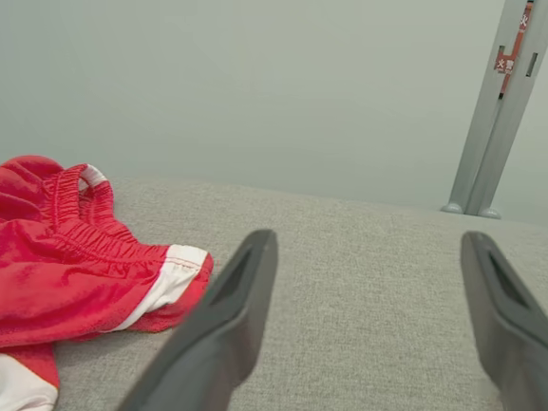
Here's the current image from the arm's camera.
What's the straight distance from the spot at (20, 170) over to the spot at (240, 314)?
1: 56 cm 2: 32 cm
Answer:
2
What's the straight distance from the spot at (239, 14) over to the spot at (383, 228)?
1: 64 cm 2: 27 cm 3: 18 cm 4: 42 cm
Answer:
4
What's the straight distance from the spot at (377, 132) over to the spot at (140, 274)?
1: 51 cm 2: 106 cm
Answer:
1
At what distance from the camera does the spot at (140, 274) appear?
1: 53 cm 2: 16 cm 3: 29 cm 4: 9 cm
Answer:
3
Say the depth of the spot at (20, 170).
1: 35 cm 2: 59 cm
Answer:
1
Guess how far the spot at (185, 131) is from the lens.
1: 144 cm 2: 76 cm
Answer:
2
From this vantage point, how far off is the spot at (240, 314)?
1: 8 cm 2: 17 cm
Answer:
1
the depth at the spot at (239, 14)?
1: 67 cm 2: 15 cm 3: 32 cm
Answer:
1
